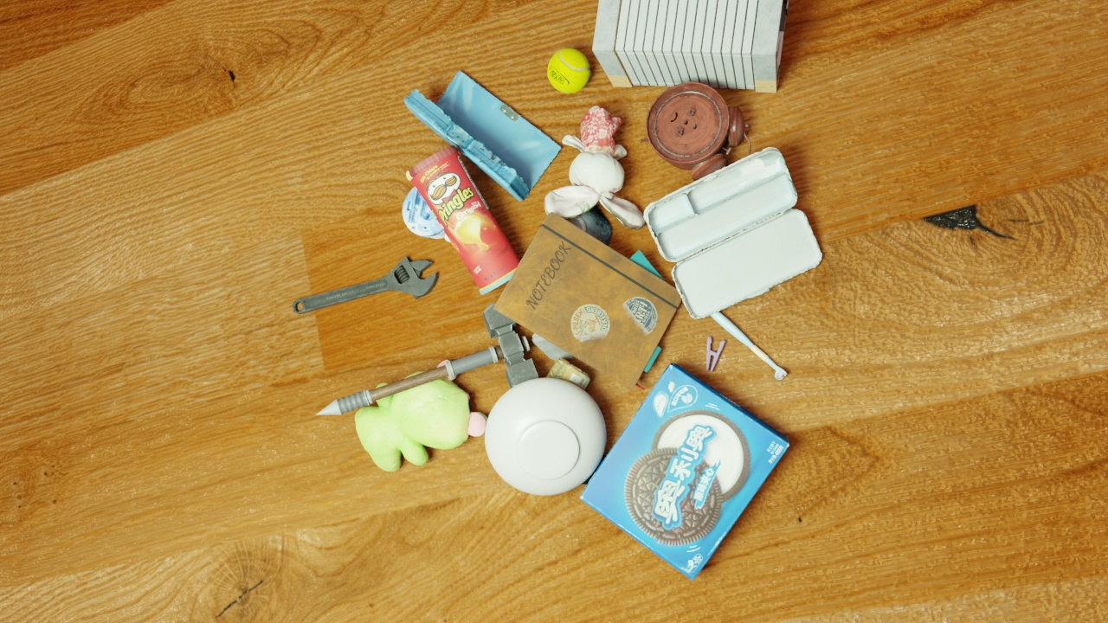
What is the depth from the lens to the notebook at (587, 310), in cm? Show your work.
Edge pixels: (520, 259), (660, 342)
True size across the line of sight ≈ 23.3 cm
Size in pixels = √((660 - 520)² + (342 - 259)²) = 163 px
Focal length ≈ 790 px
Depth = focal length × true size / size in pixels = 790 × 23.3 / 163 = 112.9 cm
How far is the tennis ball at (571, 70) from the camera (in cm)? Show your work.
Edge pixels: (568, 47), (568, 93)
True size across the line of sight ≈ 7.0 cm
Size in pixels = 93 - 47 = 46 px
Depth = focal length × true size / size in pixels = 790 × 7.0 / 46 = 120.2 cm
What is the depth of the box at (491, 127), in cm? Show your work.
Edge pixels: (412, 91), (534, 185)
True size across the line of sight ≈ 24.1 cm
Size in pixels = √((534 - 412)² + (185 - 91)²) = 154 px
Depth = focal length × true size / size in pixels = 790 × 24.1 / 154 = 123.6 cm
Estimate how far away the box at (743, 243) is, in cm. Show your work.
Edge pixels: (659, 253), (795, 188)
True size across the line of sight ≈ 21.1 cm
Size in pixels = √((795 - 659)² + (253 - 188)²) = 151 px
Depth = focal length × true size / size in pixels = 790 × 21.1 / 151 = 110.4 cm
